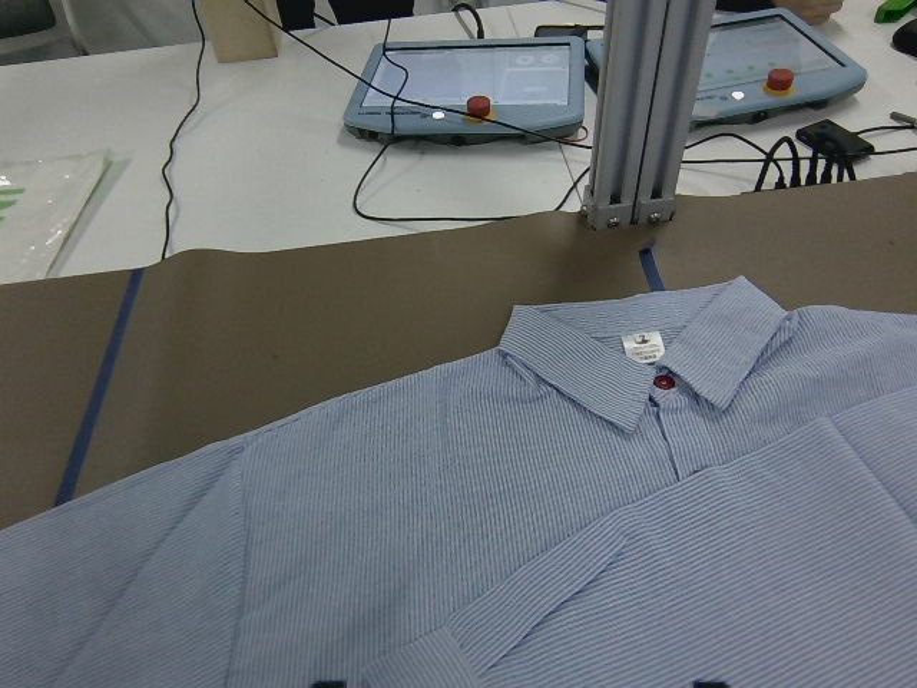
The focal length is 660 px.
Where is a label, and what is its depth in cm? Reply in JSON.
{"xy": [645, 347], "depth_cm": 44.6}
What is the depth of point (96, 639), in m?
0.339
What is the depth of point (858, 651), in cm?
31.1
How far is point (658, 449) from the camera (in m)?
0.394
